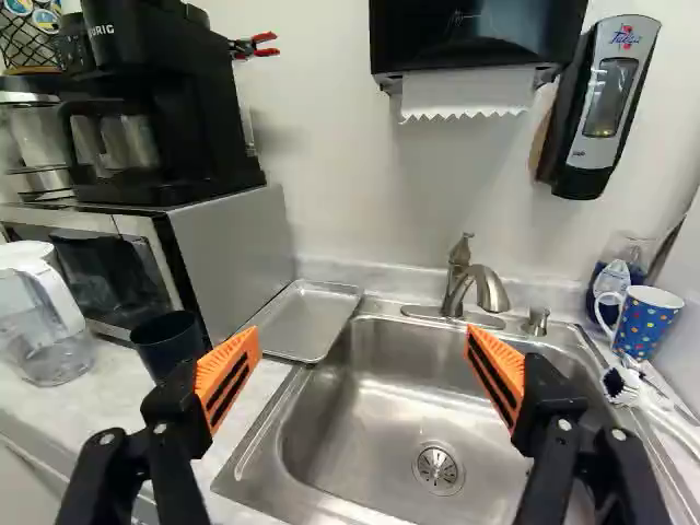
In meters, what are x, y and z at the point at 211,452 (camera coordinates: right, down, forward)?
(-0.229, 0.273, 0.401)

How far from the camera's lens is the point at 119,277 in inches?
19.32

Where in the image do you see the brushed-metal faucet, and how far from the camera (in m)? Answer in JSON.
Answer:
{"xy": [492, 292], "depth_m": 0.433}

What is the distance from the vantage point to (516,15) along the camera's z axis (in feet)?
1.10

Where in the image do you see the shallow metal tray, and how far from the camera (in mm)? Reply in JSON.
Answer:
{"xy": [301, 319], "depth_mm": 689}

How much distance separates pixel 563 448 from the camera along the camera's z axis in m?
0.10

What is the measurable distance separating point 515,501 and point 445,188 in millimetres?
687

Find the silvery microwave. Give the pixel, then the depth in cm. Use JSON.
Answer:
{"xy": [235, 252], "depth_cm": 57.4}

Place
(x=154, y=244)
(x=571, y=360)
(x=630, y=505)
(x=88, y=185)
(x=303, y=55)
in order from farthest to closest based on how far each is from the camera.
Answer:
(x=303, y=55)
(x=571, y=360)
(x=88, y=185)
(x=154, y=244)
(x=630, y=505)

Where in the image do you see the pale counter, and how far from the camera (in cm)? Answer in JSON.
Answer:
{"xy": [71, 420], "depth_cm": 44.1}

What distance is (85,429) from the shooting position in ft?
1.41

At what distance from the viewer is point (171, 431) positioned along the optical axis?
0.337ft

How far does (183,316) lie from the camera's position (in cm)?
45.0

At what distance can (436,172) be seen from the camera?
2.130 feet

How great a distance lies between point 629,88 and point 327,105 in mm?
596

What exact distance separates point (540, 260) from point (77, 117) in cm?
103.8

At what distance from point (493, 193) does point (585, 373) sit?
43.6 cm

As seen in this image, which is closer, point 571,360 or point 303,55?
point 571,360

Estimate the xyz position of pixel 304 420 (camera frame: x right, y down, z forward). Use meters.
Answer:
(-0.104, 0.275, 0.496)

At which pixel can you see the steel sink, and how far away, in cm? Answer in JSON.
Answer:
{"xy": [357, 420], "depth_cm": 65.2}

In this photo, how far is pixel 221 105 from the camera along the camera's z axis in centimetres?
52.6

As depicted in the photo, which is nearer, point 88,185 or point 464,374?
point 88,185
